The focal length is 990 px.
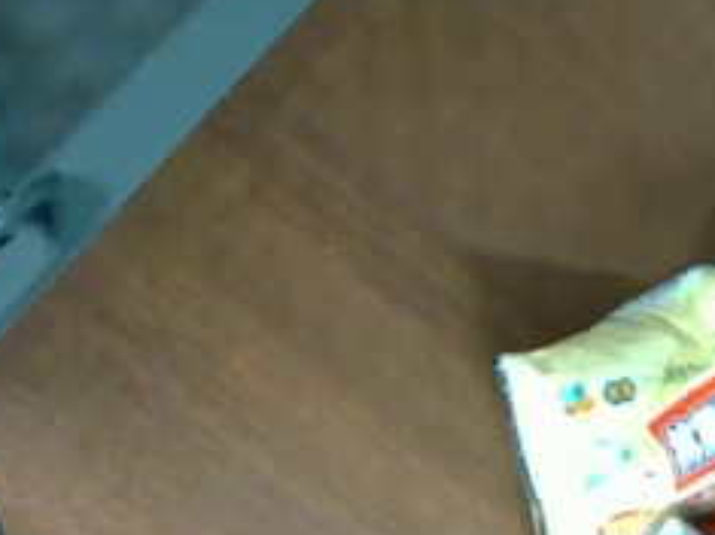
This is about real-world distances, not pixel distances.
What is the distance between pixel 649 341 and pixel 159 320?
0.23 meters

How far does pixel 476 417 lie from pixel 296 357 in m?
0.09

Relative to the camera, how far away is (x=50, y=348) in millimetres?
466

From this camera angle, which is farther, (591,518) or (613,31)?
(613,31)

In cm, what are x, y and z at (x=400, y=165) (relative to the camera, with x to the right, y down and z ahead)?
(2.2, -5.1, 49.3)

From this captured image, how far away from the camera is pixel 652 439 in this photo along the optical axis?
46.2cm

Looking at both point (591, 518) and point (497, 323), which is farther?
point (497, 323)

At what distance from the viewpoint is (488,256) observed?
49.8 cm

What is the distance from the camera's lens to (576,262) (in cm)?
50.5

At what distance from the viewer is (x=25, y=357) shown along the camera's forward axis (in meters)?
0.47

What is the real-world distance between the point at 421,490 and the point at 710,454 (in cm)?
14.1

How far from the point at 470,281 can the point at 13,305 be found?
325 mm

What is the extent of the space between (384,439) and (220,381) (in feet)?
0.27

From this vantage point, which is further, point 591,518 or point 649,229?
point 649,229

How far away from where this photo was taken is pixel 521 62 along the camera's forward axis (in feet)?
1.66

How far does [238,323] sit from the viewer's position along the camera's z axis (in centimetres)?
47.9

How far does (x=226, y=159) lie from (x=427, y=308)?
121 mm

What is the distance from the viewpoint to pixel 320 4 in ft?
1.61

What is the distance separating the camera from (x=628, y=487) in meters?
0.46

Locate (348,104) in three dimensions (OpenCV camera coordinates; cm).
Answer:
(-0.3, -8.1, 49.0)

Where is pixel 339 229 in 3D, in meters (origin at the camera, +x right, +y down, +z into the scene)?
(-0.007, -0.019, 0.487)
